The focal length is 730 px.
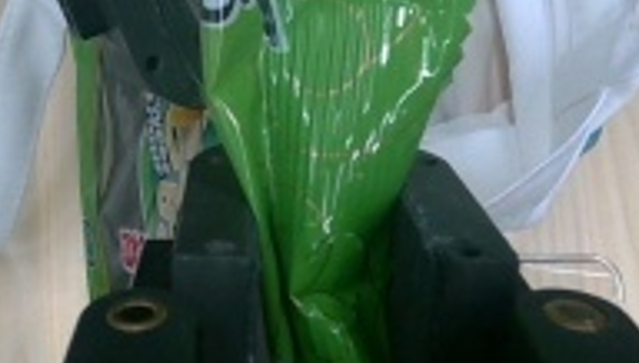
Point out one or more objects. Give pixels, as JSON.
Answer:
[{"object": "green film", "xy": [344, 8]}]

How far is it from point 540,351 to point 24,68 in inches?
8.41

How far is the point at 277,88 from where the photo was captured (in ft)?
0.260

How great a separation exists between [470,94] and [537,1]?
1.92 inches

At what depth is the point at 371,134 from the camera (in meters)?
0.082

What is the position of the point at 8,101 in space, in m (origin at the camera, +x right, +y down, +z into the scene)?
(-0.106, -0.027, 0.237)

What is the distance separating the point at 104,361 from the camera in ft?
0.201

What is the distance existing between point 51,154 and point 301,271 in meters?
0.248

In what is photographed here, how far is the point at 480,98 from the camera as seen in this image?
0.310m

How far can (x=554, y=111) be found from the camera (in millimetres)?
263

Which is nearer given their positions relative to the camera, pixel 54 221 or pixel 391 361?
pixel 391 361

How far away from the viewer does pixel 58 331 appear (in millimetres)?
302

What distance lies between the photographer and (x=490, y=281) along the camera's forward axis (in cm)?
7.4

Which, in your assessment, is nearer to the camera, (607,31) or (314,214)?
(314,214)

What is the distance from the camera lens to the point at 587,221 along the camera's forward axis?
0.349 meters

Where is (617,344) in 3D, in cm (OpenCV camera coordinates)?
(2.6, 1.4, 6.7)
